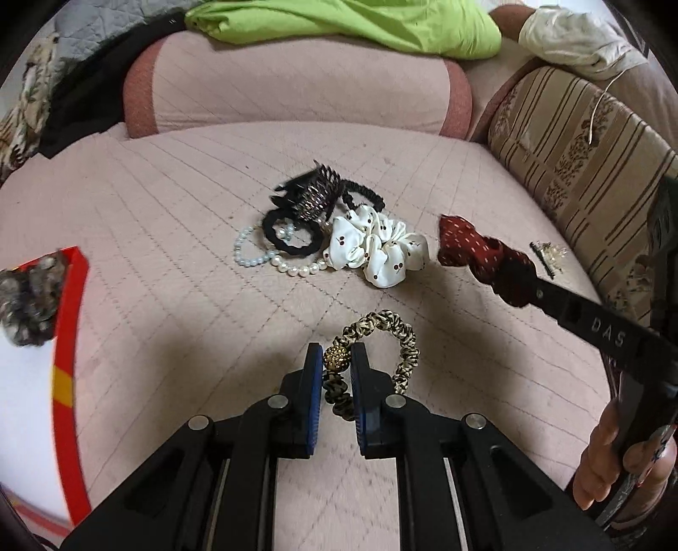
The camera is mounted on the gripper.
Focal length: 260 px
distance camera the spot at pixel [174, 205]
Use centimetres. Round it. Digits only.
24
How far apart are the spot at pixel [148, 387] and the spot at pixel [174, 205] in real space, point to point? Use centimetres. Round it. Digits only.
19
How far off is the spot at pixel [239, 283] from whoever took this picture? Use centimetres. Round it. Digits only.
21
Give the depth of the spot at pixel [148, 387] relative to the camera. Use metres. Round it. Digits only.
0.14
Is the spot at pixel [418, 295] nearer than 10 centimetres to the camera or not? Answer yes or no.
no
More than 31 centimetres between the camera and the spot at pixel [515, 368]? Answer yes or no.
no
